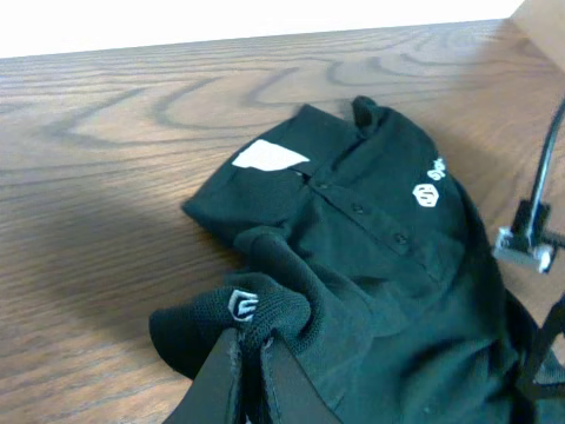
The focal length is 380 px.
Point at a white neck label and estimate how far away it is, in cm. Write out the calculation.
Location: (271, 156)
Opposite edges: (242, 152), (307, 161)
Size in pixels = sqrt((307 - 242)^2 + (161 - 152)^2) = 66 px
Real size ≈ 6.7 cm
Distance from the camera = focal length * real size / size in pixels = 380 * 6.7 / 66 = 38.6 cm
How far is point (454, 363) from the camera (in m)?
0.318
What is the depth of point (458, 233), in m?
0.377
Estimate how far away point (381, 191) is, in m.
0.374
